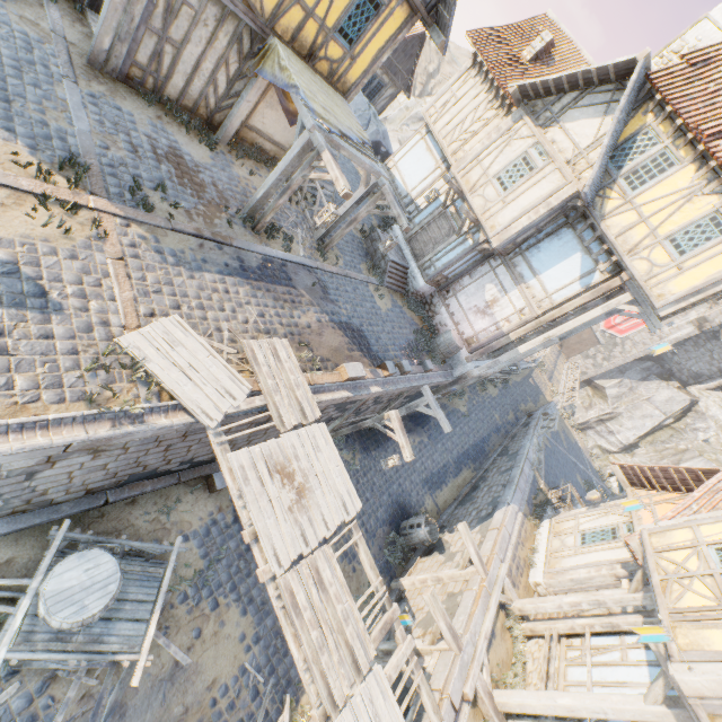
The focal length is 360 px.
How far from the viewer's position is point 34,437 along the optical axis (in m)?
4.47

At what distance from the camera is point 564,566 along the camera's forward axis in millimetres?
11766

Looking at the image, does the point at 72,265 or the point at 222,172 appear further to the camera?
the point at 222,172

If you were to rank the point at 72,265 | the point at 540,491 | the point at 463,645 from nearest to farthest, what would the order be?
the point at 72,265
the point at 463,645
the point at 540,491

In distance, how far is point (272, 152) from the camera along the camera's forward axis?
1209 cm

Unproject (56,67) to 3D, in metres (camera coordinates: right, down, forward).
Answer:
(-6.31, -6.10, 7.49)

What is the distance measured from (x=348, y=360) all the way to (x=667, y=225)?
10446 mm

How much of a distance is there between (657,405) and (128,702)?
163 feet

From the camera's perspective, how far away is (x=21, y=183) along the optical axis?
579 centimetres

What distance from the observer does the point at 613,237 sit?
38.1 ft

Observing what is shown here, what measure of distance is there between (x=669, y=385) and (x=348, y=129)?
4708 centimetres

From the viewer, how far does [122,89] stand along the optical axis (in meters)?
8.62

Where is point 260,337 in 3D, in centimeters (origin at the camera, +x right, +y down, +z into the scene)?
(-227, -52, 812)

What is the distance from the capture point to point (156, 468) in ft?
24.7

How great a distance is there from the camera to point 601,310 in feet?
40.1

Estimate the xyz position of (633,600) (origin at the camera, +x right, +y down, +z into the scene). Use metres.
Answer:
(6.40, 5.63, 8.48)

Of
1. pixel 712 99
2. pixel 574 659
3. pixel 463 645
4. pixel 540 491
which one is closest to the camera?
pixel 463 645

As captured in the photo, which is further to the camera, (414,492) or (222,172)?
(414,492)

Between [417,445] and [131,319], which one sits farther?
[417,445]

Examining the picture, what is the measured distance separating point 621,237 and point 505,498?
388 inches

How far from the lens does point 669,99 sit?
411 inches

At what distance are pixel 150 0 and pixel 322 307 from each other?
746cm

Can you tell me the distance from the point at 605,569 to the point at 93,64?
18.9m
